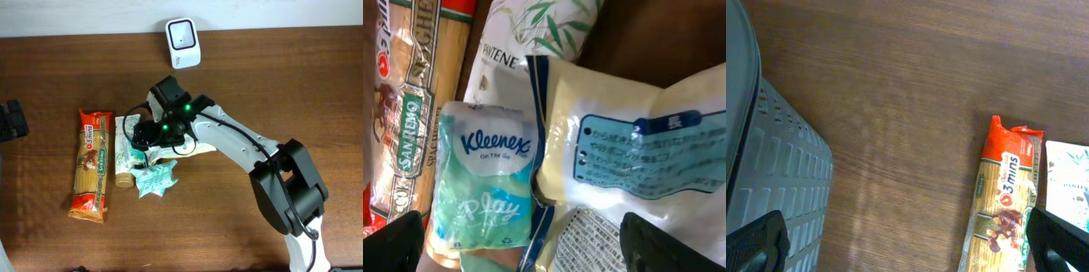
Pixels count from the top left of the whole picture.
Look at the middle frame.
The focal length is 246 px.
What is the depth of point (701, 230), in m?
0.083
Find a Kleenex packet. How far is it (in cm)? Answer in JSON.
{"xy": [483, 181], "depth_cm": 10.8}
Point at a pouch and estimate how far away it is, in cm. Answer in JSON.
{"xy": [644, 136], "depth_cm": 8.2}
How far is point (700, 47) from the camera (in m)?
0.109
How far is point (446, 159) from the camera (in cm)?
10.5
